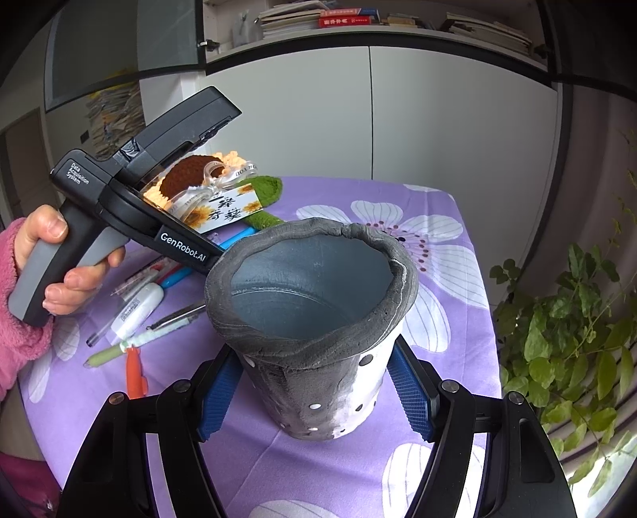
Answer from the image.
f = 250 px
[request] Measure the green pen near (x=120, y=351) to the grey dotted pen pot near (x=314, y=318), straight line. Report lengths in cm. Answer in JSON.
[reply] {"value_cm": 18.0}
[request] The grey dotted pen pot near (x=314, y=318) and the green pen near (x=120, y=351): which of them is farther from the lens? Answer in JSON.
[reply] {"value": "green pen"}
[request] Depth reading at point (x=396, y=282), in cm? Answer in JSON.
[reply] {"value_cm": 7.6}
[request] Determine whether point (x=245, y=69) or the orange cap near (x=135, y=374) is closer to the camera. Answer in JSON.
[reply] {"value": "orange cap near (x=135, y=374)"}
